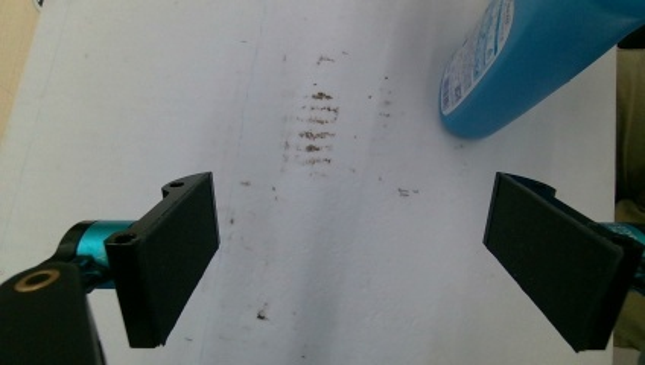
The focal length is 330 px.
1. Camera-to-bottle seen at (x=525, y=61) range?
164 mm.
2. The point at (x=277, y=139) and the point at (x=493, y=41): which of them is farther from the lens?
The point at (x=277, y=139), it's more distant.
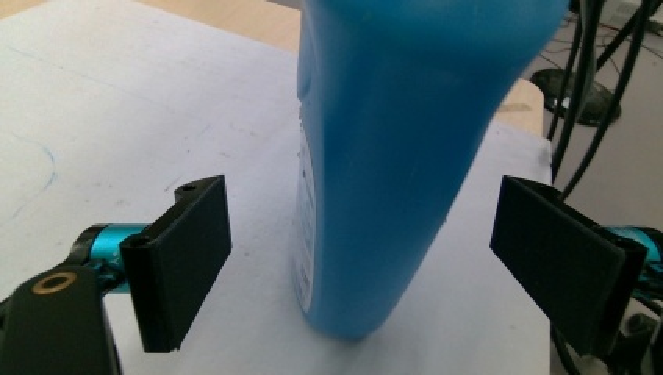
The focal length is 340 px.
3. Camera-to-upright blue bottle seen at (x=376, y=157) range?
74 mm.
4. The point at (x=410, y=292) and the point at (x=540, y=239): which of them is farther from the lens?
The point at (x=410, y=292), it's more distant.
